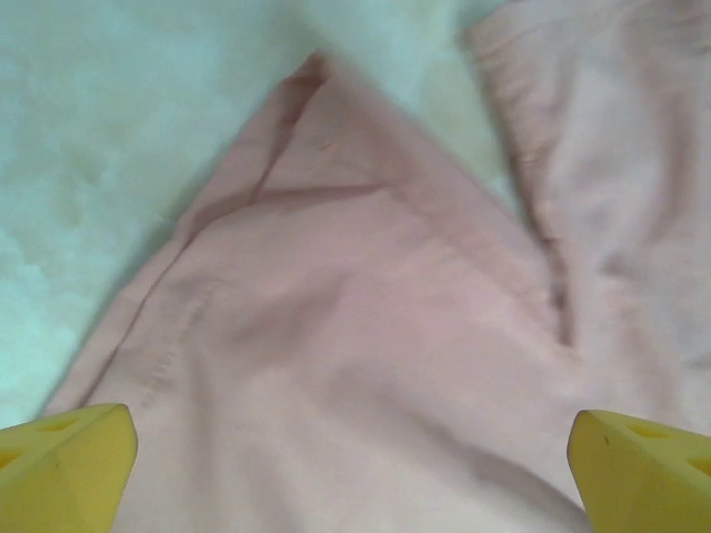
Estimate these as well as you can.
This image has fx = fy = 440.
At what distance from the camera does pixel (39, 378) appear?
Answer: 14.7 cm
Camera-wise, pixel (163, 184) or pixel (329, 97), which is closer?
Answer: pixel (163, 184)
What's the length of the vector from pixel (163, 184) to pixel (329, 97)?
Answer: 8.5 cm
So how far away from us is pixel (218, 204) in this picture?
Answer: 17.7 cm
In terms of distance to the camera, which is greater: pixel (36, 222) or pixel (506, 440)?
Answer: pixel (506, 440)
